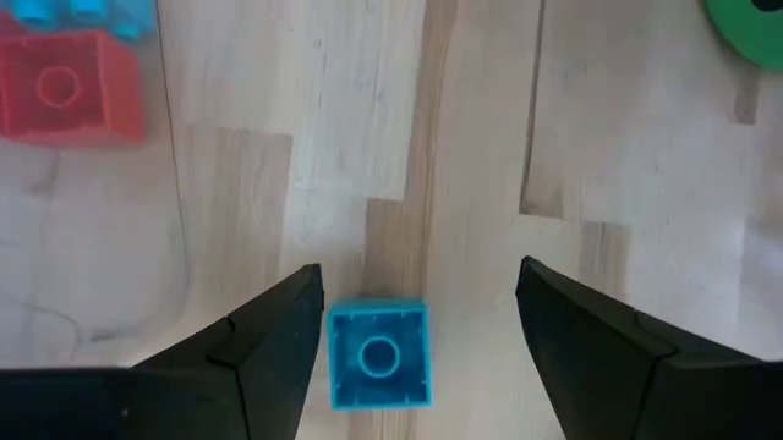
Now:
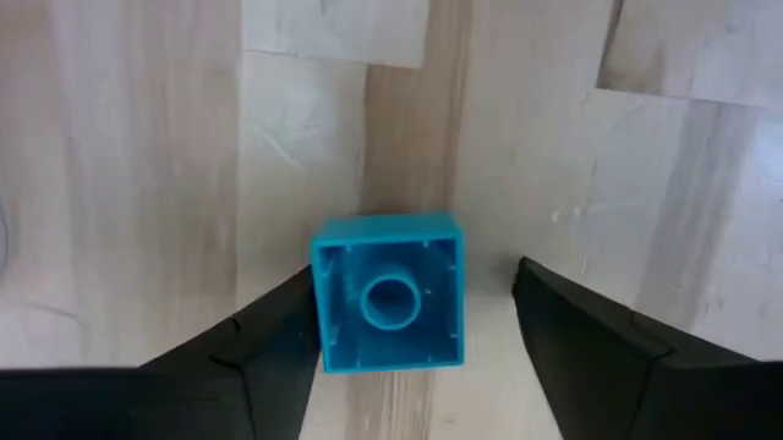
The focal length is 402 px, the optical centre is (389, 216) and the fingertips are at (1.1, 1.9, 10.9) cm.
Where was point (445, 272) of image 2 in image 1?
[416, 335]
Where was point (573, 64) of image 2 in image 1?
[502, 198]
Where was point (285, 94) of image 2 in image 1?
[313, 216]
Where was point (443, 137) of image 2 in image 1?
[418, 246]
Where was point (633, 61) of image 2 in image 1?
[542, 194]
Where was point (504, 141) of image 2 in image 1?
[459, 248]
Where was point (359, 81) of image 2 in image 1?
[362, 208]
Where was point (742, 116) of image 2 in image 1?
[620, 233]
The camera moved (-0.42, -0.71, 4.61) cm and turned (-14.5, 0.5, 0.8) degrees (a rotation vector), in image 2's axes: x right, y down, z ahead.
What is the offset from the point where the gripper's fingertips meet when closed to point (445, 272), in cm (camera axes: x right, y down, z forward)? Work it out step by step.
In image 1: (416, 335)
Lens distortion: small
Without the rotation = (416, 335) rotated by (14.5, -0.5, -0.8) degrees = (412, 230)
Shift in y = 230 - 272 = -42 px
Pixels from centre = 230 - 216 = 14 px
Depth = (focal length × move down - pixels from centre × move ahead) / shift = (402 × (-0.71) - 14 × 4.61) / (-42) = (-285.42 - 64.54) / (-42) = -349.96 / (-42) = 8.3 cm
Right of the camera = (x - centre x) × depth / focal length = (445 - 389) × 8.3 / 402 = 1.2 cm
Down from the camera = (y - centre y) × depth / focal length = (272 - 216) × 8.3 / 402 = 1.2 cm
From the fingertips = (right, down, depth) - fingertips = (1.2, 1.2, 8.3) - (1.1, 1.9, 10.9) = (0.1, -0.7, -2.6) cm
Between the fingers? maybe
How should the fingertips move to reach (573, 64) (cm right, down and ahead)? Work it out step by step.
In image 1: (502, 198)
Lens distortion: small
Without the rotation = (502, 198) rotated by (14.5, -0.5, -0.8) degrees = (502, 91)
Shift in x = 502 - 573 = -71 px
Pixels from centre = 502 - 389 = 113 px
Depth = (focal length × move right - pixels from centre × move ahead) / shift = (402 × (-0.42) - 113 × 4.61) / (-71) = (-168.84 - 520.93) / (-71) = -689.77 / (-71) = 9.7 cm
Right of the camera = (x - centre x) × depth / focal length = (573 - 389) × 9.7 / 402 = 4.4 cm
Down from the camera = (y - centre y) × depth / focal length = (64 - 216) × 9.7 / 402 = -3.7 cm
From the fingertips = (right, down, depth) - fingertips = (4.4, -3.7, 9.7) - (1.1, 1.9, 10.9) = (3.3, -5.6, -1.2) cm
Between the fingers? no
